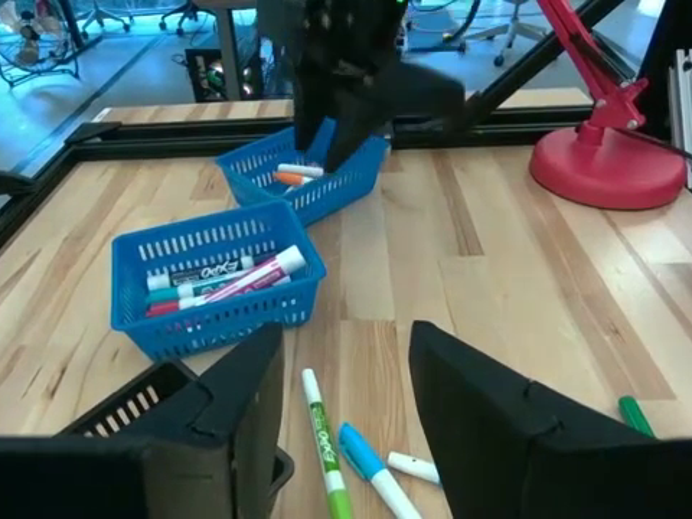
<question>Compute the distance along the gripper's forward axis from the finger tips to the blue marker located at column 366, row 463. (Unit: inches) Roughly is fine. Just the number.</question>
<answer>5</answer>
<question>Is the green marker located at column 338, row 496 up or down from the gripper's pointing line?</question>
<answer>down</answer>
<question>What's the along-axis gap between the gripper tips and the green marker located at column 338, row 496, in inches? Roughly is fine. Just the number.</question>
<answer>4</answer>
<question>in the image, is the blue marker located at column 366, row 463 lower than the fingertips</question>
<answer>yes</answer>
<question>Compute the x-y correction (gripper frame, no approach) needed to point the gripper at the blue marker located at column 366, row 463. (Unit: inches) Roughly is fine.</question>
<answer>1 right and 6 down</answer>
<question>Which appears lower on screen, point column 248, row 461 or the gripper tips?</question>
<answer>point column 248, row 461</answer>
